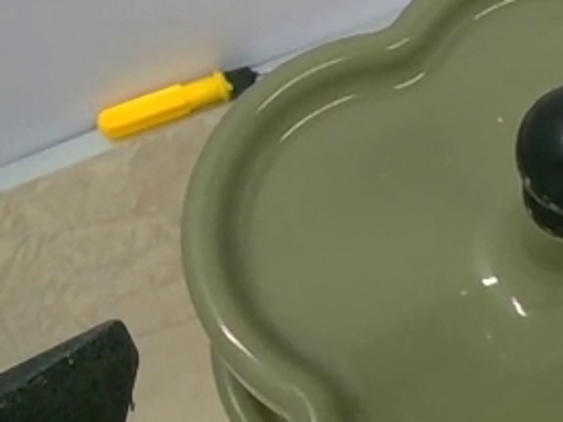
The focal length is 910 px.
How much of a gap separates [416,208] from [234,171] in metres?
0.05

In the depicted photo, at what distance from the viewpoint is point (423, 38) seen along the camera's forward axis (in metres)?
0.27

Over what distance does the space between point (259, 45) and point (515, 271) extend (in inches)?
14.50

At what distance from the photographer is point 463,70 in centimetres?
27.3

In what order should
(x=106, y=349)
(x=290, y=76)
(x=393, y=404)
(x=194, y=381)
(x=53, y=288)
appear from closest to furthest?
(x=106, y=349) < (x=393, y=404) < (x=290, y=76) < (x=194, y=381) < (x=53, y=288)

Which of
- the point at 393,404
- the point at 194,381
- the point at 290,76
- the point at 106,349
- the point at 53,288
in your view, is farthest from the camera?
the point at 53,288

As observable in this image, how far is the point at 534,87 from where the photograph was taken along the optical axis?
26.6cm

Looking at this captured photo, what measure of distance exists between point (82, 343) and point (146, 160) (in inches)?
17.13

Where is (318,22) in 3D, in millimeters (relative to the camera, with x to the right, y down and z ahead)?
(25, -121, 583)

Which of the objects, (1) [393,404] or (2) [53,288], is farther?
(2) [53,288]

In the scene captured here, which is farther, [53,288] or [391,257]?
[53,288]

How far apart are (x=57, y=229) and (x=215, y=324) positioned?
0.33 m

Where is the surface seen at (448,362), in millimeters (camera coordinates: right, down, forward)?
(45, 41, 240)

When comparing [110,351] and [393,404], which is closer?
[110,351]

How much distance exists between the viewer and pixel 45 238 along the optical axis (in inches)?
21.90

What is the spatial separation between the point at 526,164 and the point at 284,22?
0.40m

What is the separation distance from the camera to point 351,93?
274mm

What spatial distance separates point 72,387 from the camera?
12.9cm

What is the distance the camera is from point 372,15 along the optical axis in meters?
0.59

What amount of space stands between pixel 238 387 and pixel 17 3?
12.43 inches

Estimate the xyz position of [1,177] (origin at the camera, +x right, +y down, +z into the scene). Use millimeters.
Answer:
(-164, -21, 586)

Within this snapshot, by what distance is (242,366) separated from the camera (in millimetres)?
243

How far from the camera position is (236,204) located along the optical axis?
0.26 metres
